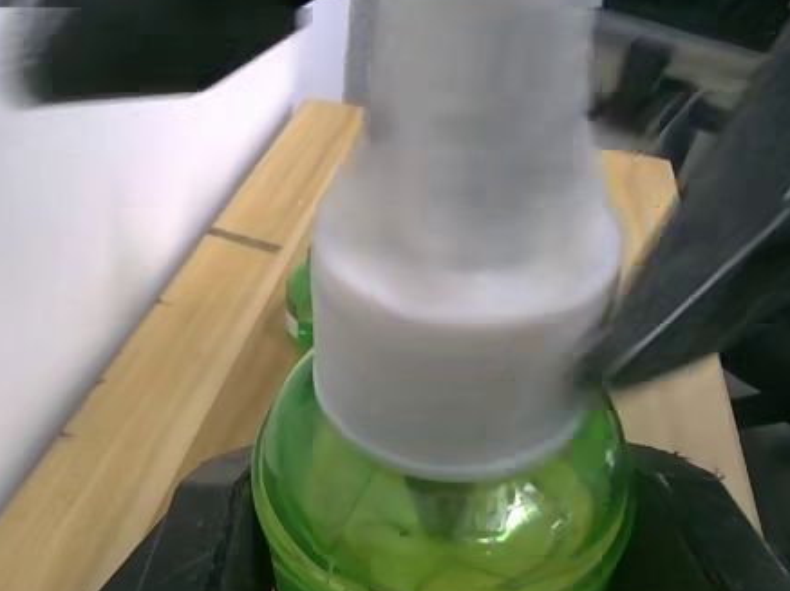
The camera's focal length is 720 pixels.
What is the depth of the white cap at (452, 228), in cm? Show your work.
True span: about 2.4 cm
Edge pixels: (317, 228), (617, 228)
Apparent span = 617 - 317 = 300 px
Depth = focal length * true span / apparent span = 720 * 2.4 / 300 = 5.8 cm
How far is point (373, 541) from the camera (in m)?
0.065
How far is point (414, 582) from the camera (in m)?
0.065
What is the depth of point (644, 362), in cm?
6.9
